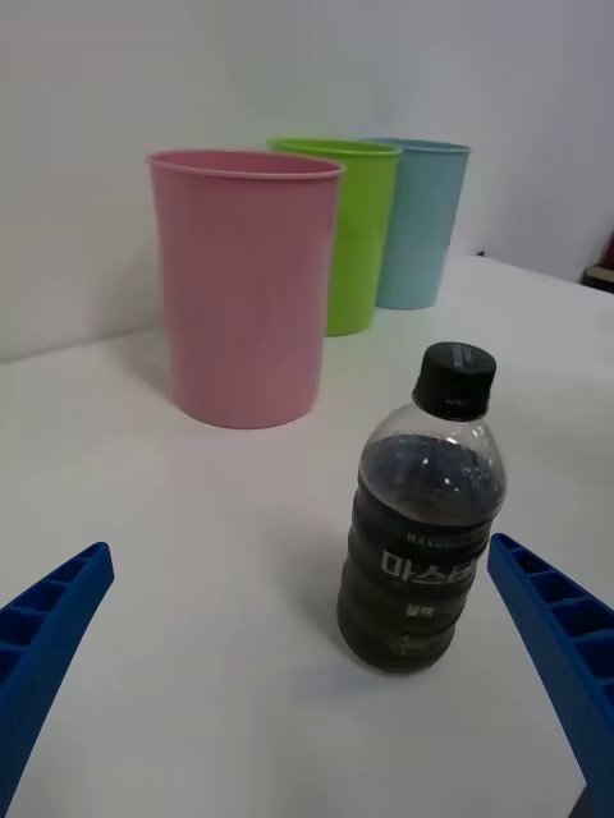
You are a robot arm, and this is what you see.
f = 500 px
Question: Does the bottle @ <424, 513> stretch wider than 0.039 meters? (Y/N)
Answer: Y

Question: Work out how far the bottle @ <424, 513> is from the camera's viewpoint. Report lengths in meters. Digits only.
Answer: 0.217

